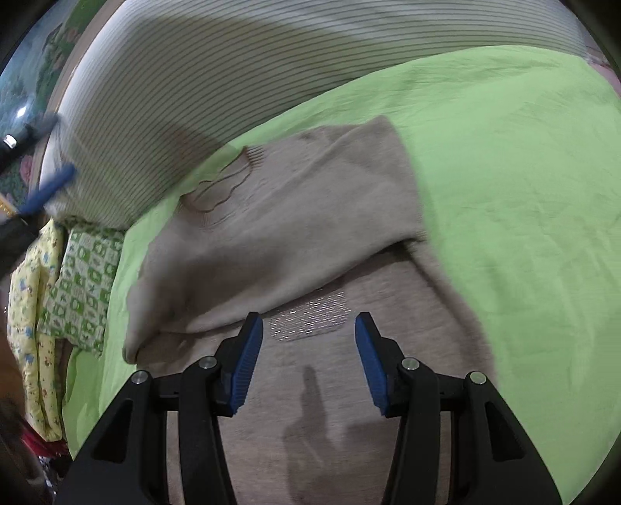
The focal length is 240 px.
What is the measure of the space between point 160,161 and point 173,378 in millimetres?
404

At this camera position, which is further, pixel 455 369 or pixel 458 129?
pixel 458 129

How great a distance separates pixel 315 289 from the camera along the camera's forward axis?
0.21 meters

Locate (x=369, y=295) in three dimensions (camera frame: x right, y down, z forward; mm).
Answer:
(48, 29, 186)

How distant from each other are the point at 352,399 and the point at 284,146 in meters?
0.29

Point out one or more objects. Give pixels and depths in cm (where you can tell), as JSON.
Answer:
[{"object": "green bedsheet", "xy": [523, 201]}, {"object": "striped bolster", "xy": [233, 70], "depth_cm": 23.7}]

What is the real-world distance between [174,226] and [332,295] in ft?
0.97

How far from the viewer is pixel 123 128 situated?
26.0cm

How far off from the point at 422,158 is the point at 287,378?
23.9 centimetres

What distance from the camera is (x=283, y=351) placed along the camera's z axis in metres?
0.20

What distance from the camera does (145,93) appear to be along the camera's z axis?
0.743 ft

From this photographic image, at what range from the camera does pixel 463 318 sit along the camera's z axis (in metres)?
0.14

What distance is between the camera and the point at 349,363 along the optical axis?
0.561ft

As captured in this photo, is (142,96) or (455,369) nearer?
(455,369)

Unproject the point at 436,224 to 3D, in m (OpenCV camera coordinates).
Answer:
(0.106, -0.028, 0.177)

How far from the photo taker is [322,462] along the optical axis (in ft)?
0.46

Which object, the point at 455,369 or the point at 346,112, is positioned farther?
the point at 346,112

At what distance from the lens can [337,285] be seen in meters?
0.20
